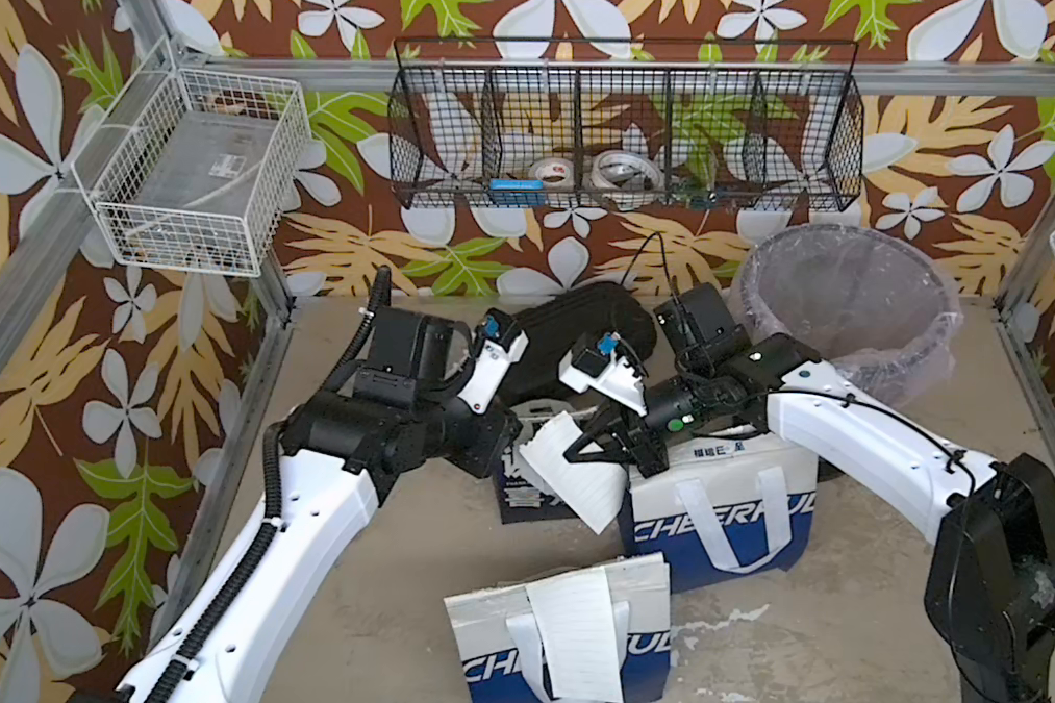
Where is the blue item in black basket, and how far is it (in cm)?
(505, 191), 91.5 cm
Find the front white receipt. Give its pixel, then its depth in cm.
(574, 614), 67.8 cm
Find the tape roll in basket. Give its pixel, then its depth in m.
(627, 176), 0.994 m
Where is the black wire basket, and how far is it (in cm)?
(546, 125), 99.5 cm
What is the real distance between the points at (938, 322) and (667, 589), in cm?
42.8
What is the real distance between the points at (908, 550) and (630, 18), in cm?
73.9
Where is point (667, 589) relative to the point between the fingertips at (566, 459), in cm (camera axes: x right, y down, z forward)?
9.7, 10.4, -12.1
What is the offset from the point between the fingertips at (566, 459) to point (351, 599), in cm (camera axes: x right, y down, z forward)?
-26.5, 18.1, 11.5
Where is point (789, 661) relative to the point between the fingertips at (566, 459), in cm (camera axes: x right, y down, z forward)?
25.4, 24.0, 7.3
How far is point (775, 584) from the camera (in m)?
0.923
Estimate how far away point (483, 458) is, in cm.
70.1
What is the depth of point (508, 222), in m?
1.170
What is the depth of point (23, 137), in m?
0.718
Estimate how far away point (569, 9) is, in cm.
90.4
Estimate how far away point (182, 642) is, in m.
0.428
